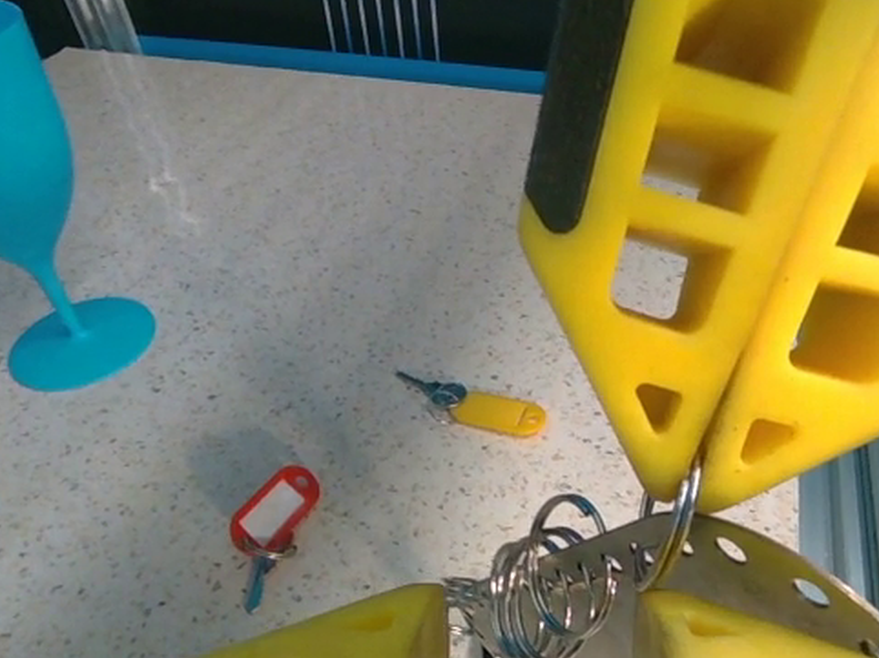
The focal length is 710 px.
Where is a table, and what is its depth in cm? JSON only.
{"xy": [312, 239], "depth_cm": 46.1}
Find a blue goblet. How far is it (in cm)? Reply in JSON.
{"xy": [20, 166], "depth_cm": 29.8}
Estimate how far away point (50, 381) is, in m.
0.368
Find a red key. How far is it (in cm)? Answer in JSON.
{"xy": [276, 513], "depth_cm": 29.8}
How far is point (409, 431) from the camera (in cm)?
34.4
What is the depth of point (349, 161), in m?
0.536
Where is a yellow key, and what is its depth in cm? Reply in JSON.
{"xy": [491, 414], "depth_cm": 34.7}
